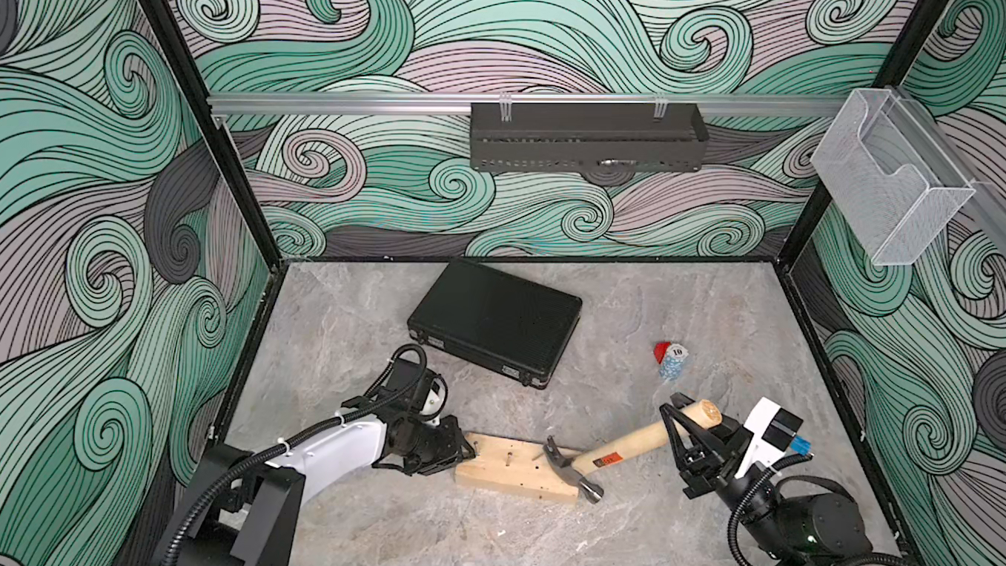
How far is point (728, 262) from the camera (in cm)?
124.5
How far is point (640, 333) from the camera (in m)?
1.110
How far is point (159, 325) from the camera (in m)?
0.878
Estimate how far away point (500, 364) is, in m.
1.001
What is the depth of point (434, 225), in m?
1.209
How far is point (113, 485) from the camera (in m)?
0.775
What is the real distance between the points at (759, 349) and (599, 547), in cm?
52.5
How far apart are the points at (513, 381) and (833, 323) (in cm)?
67.7
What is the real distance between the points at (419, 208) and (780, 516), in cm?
88.5
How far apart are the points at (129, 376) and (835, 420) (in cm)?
118.1
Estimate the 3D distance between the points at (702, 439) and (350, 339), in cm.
73.2
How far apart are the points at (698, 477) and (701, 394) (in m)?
0.413
